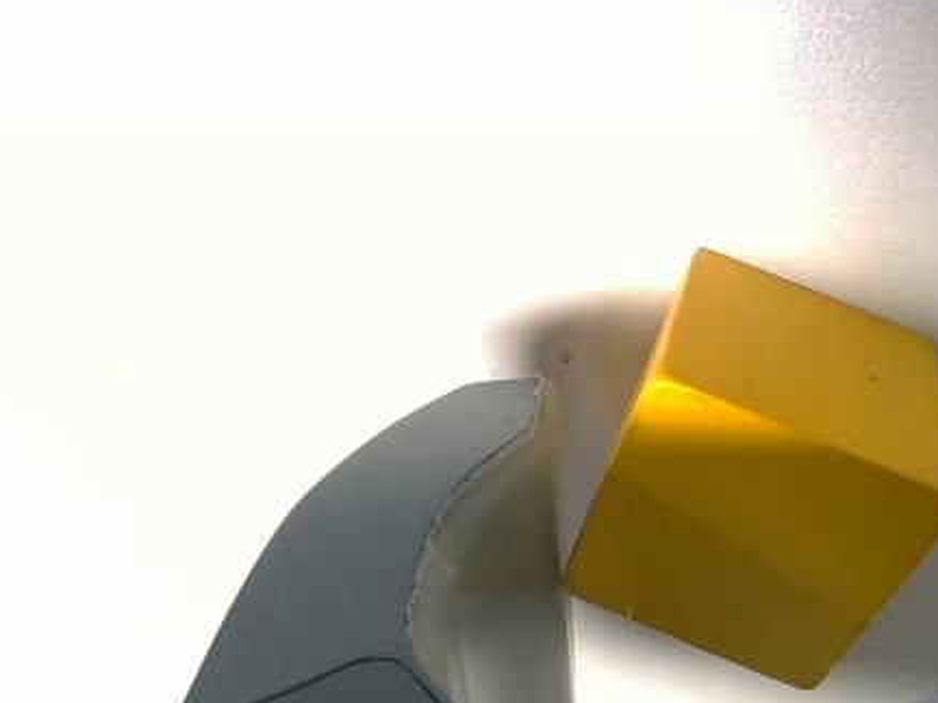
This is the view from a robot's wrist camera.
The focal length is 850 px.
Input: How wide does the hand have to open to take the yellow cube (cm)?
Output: That'd be about 3.9 centimetres.
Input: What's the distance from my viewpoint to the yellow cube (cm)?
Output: The depth is 10.1 centimetres.
